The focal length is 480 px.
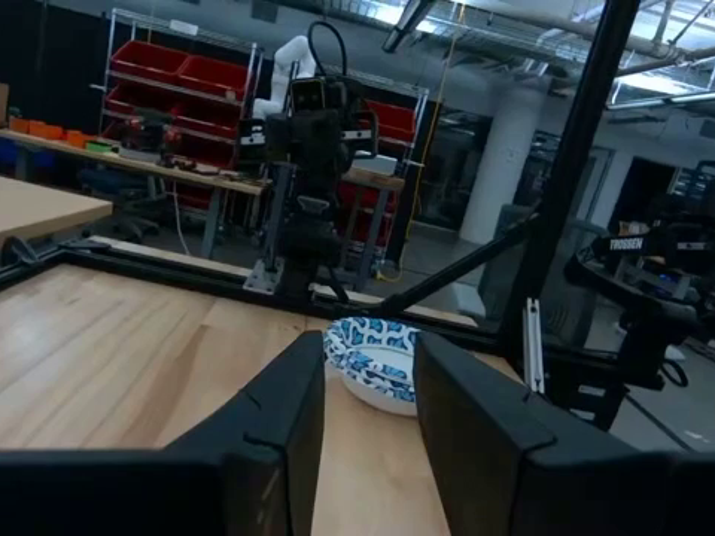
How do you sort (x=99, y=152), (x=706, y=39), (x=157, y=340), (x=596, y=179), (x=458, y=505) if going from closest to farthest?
(x=458, y=505)
(x=157, y=340)
(x=99, y=152)
(x=706, y=39)
(x=596, y=179)

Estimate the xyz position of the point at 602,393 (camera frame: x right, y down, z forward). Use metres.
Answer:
(0.414, 0.213, 0.829)

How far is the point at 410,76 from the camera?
16.432 feet

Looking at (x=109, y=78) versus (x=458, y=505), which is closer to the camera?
(x=458, y=505)

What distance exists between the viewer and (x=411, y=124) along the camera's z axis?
156.07 inches

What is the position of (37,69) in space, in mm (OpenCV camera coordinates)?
(-2454, -1528, 3573)

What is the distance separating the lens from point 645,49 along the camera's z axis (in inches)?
155.22

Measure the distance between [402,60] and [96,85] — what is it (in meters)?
2.91

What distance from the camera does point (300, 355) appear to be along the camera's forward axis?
0.09 metres

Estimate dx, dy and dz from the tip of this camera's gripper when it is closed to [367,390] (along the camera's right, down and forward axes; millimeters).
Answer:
(5, 115, 420)

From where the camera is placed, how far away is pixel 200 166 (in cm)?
304.2

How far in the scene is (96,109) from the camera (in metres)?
3.71

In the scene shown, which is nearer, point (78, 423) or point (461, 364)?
point (461, 364)

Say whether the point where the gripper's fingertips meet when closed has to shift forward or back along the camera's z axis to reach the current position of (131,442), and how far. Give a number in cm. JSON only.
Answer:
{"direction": "forward", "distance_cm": 28.0}

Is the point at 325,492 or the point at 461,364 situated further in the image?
the point at 325,492

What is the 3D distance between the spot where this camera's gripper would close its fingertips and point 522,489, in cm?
5.1

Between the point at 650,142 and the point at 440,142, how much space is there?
2.04 metres

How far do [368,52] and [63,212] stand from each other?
4610mm

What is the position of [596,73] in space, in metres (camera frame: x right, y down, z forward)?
(0.341, -0.278, 0.702)

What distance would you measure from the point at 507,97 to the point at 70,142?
4.13 m

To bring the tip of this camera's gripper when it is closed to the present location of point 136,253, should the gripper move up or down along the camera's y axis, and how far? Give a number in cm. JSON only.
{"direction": "up", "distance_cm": 4.5}

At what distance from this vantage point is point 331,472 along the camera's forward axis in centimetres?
42.1

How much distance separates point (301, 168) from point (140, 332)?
30.1cm

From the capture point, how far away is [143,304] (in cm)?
66.5

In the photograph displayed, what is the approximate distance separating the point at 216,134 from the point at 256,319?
120.37 inches

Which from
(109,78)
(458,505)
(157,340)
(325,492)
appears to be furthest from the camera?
(109,78)

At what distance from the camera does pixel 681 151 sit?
484.2cm
